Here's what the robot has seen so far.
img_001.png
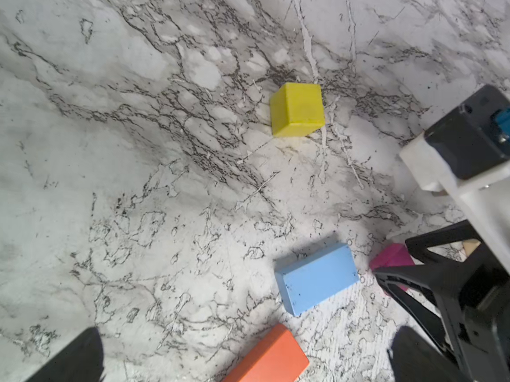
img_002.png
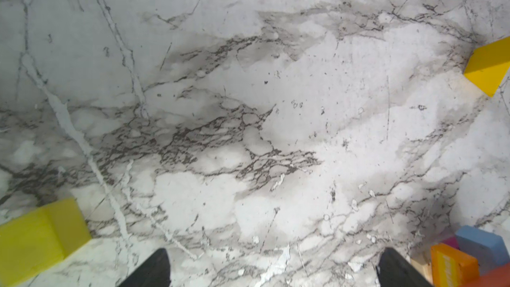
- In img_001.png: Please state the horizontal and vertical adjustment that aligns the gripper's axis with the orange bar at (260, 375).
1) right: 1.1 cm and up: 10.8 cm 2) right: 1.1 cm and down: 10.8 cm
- 2) right: 1.1 cm and down: 10.8 cm
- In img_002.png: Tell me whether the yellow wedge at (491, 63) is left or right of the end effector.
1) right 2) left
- 1) right
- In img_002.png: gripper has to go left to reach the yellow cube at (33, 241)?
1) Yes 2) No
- 1) Yes
